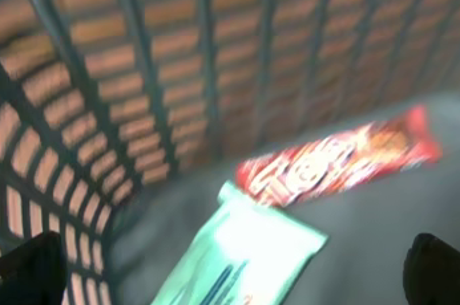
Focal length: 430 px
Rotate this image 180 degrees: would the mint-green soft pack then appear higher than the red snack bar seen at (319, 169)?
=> Yes
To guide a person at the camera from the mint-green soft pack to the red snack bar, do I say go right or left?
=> Right
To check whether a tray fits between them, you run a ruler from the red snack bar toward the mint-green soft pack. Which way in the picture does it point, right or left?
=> Left
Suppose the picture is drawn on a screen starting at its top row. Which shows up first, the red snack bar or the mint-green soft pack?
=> The red snack bar
